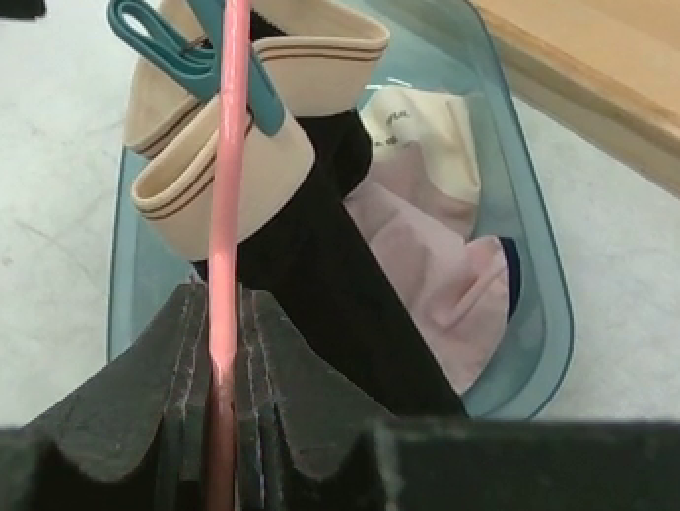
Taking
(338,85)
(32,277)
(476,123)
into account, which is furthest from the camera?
(32,277)

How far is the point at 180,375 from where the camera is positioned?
3.73 inches

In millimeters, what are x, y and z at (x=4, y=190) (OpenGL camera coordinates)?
(-285, 54, -627)

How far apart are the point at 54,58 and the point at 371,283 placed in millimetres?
566

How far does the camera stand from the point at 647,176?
53.8cm

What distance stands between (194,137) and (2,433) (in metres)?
0.18

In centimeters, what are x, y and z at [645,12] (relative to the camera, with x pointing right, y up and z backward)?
(22.7, 18.3, -60.6)

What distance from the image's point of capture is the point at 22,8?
0.761 ft

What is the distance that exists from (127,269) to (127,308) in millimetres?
26

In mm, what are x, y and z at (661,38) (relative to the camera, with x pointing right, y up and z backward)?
(232, 159, -591)

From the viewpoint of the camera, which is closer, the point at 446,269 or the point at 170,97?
the point at 170,97

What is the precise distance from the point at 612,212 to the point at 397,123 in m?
0.15

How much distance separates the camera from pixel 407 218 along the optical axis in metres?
0.46

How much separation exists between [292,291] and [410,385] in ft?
0.19

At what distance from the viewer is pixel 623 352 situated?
0.48 m

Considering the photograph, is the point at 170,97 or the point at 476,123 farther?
the point at 476,123

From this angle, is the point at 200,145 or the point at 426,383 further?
the point at 426,383

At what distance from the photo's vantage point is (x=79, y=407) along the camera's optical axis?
0.08 m

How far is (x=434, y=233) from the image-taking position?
45.4 cm

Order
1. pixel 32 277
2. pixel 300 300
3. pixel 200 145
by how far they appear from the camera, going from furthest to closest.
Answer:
pixel 32 277, pixel 300 300, pixel 200 145

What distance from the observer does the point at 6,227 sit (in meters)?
0.61

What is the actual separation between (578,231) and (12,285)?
409mm

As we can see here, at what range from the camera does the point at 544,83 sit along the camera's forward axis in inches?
21.80
